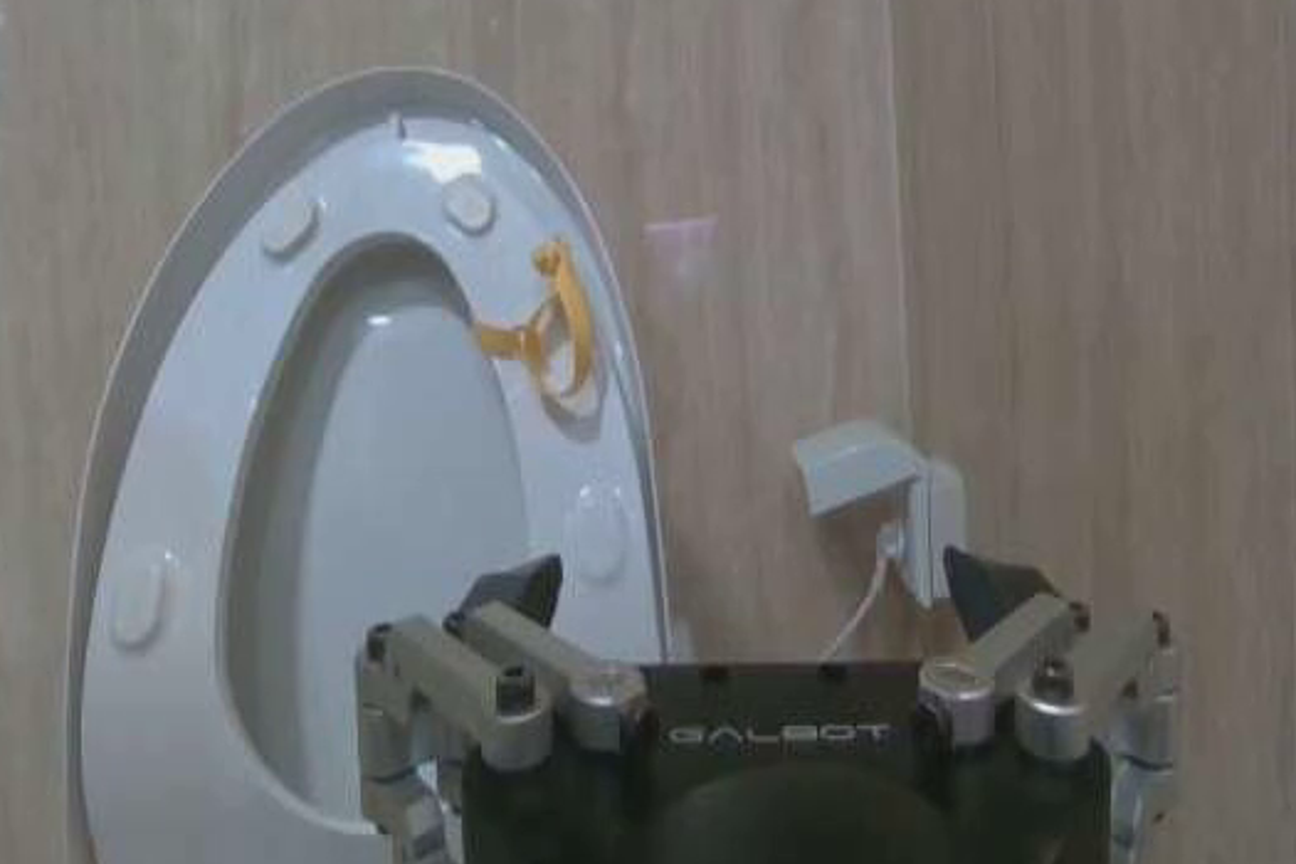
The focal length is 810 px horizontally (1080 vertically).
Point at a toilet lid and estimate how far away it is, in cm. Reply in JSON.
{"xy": [319, 455], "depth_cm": 57.2}
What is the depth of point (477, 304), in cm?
55.4
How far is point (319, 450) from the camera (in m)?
0.57
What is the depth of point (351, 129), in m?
0.61
